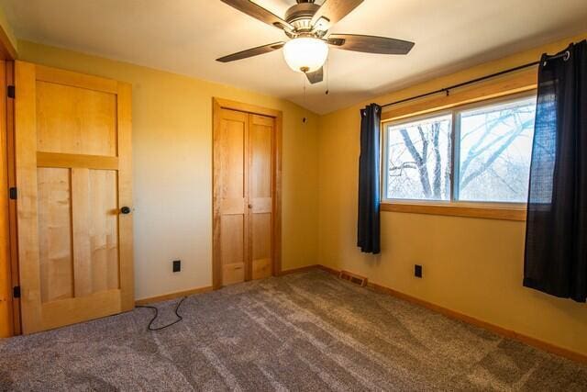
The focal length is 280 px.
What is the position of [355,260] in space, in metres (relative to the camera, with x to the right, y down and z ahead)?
(0.79, 0.81, 3.57)

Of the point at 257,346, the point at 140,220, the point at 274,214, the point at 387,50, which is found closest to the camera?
the point at 387,50

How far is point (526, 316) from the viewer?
85.6 inches

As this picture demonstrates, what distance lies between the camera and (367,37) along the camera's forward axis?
5.26 feet

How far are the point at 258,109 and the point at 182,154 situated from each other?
1089 mm

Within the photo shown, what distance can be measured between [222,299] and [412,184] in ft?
7.73

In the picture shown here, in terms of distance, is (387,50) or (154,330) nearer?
(387,50)

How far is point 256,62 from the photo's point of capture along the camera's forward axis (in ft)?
8.73

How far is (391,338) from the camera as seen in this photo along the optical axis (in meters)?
2.20

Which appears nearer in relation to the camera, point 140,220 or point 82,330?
point 82,330

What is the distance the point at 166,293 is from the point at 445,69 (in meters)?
3.47

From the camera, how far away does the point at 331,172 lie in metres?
3.93

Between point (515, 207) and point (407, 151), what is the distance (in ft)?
3.73

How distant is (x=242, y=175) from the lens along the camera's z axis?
11.3ft

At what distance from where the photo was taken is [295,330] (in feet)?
7.56

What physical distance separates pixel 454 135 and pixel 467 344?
1.78 m

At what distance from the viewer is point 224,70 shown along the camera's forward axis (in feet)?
9.33

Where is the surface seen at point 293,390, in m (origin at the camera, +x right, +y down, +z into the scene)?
(0.00, 1.13, 1.63)

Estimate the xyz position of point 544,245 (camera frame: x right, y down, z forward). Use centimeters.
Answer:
(176, 35, 198)

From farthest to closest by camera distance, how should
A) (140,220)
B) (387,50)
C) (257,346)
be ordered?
1. (140,220)
2. (257,346)
3. (387,50)

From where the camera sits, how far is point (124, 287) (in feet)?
8.48

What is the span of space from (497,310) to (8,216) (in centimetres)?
396

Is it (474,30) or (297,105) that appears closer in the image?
(474,30)
